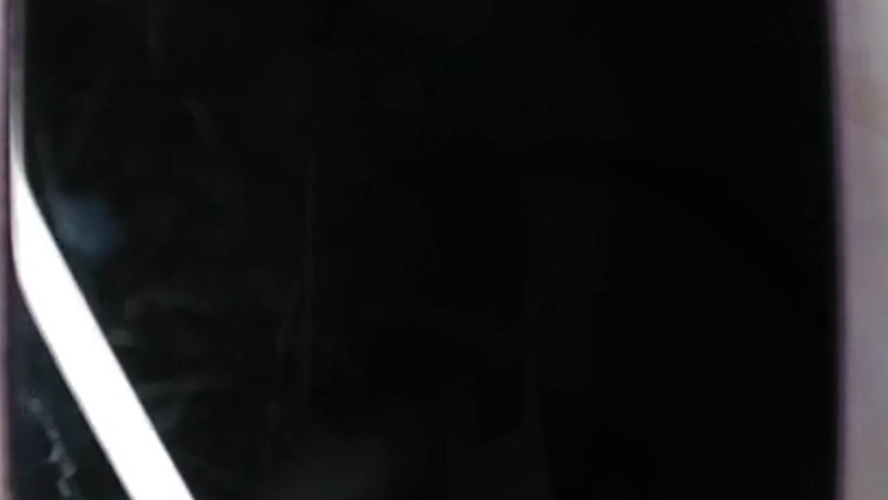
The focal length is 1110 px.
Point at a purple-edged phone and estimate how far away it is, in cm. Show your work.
Location: (420, 284)
Endpoints: (3, 218), (834, 218)
Size in pixels = 834 - 3 = 831 px
Physical size ≈ 6.9 cm
Depth = focal length × physical size / size in pixels = 1110 × 6.9 / 831 = 9.2 cm
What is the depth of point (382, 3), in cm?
8.9
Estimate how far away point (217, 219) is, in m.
0.088
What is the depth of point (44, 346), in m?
0.088
